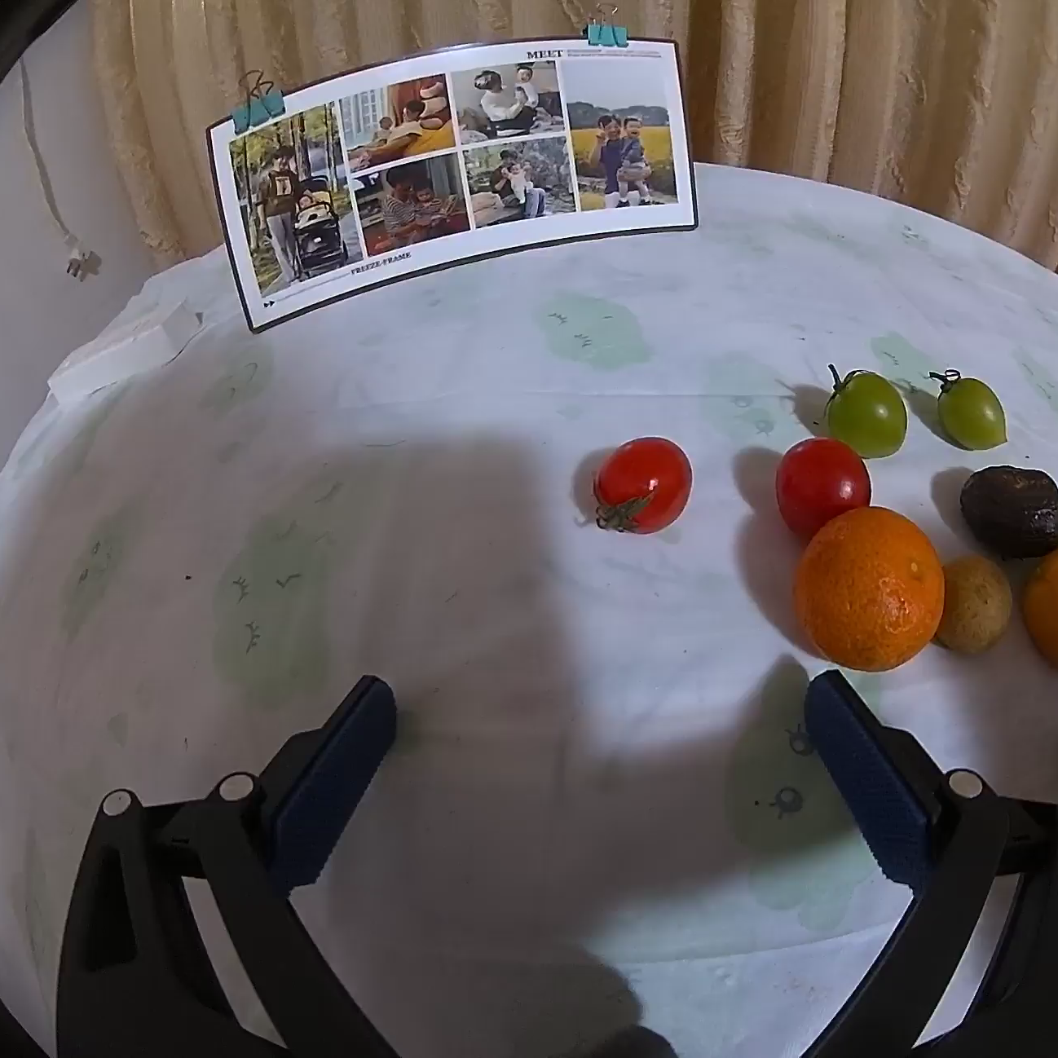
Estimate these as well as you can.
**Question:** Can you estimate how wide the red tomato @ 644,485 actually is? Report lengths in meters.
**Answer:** 0.025 m.

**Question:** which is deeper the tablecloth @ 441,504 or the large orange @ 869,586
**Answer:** The tablecloth.

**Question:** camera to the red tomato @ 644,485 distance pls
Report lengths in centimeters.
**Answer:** 12.3 cm.

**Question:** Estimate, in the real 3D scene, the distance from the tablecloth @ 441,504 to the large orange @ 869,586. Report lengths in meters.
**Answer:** 0.118 m.

